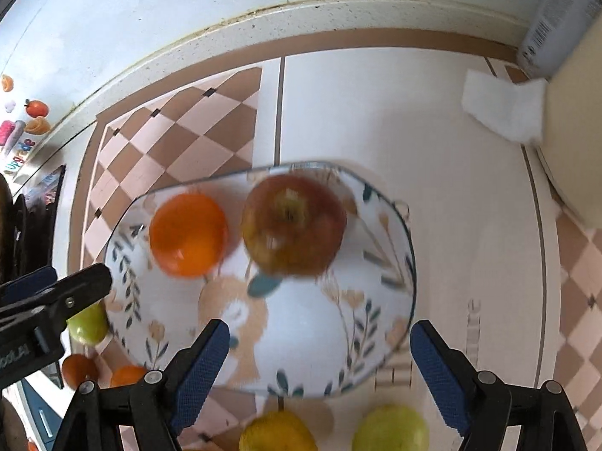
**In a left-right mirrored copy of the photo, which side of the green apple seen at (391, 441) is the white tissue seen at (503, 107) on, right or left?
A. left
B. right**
A

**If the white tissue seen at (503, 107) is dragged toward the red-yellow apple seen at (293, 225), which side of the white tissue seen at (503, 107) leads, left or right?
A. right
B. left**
B

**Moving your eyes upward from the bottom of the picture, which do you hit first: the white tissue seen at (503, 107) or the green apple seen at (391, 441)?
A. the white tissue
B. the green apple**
B

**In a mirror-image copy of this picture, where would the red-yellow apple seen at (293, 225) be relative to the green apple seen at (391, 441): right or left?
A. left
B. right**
B

